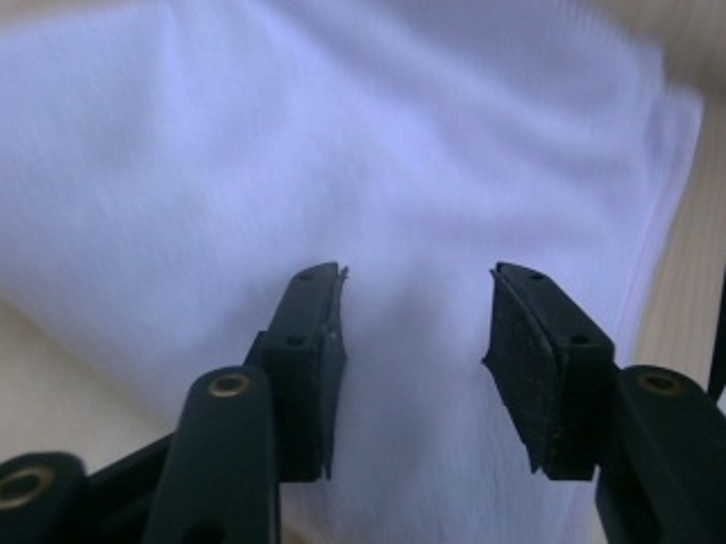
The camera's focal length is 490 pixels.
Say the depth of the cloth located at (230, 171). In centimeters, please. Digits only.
16.7
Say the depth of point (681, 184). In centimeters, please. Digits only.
22.1
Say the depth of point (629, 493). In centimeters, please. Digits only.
6.4
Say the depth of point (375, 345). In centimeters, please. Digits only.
15.1
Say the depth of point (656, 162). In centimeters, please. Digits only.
21.7
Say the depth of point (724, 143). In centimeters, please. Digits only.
24.5
